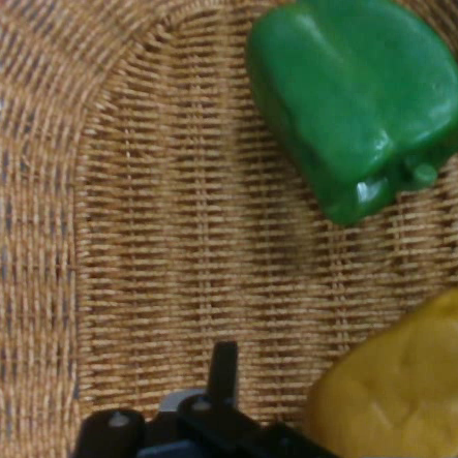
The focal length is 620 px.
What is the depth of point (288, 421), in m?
0.25
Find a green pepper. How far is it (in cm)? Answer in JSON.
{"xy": [362, 98], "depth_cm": 19.8}
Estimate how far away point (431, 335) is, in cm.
19.4
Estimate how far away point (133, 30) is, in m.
0.28
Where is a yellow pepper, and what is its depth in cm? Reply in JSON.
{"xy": [424, 382], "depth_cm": 19.0}
